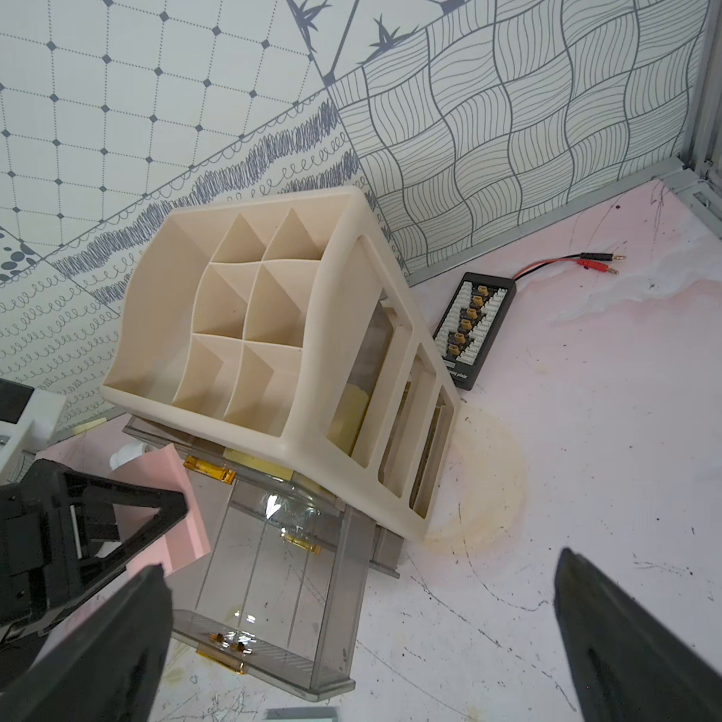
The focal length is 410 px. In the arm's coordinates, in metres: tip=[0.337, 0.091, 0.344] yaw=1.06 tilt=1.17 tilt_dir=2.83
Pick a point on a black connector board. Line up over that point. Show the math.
Black connector board: pixel (475, 314)
Going straight down, the gripper lands at: (523, 662)
Gap right in the picture ~ 0.021 m, ignoring height (the point only appears left of the landing spot because of the viewpoint)
Gap up in the picture ~ 0.324 m
Picture right, in the arm's axes = (cos(yaw), sin(yaw)) = (cos(1.06), sin(1.06)) = (0.489, 0.872)
Picture up, in the arm's axes = (-sin(yaw), cos(yaw)) = (-0.872, 0.489)
Move = gap right * picture right + gap up * picture up = 0.021 * (0.489, 0.872) + 0.324 * (-0.872, 0.489) = (-0.272, 0.177) m
Goal = tip + move = (0.337, 0.091) + (-0.272, 0.177) = (0.065, 0.268) m
Length of the move = sqrt((-0.272)**2 + 0.177**2) = 0.325 m
Already lined up (within 0.02 m)? 0.325 >= 0.02, so no
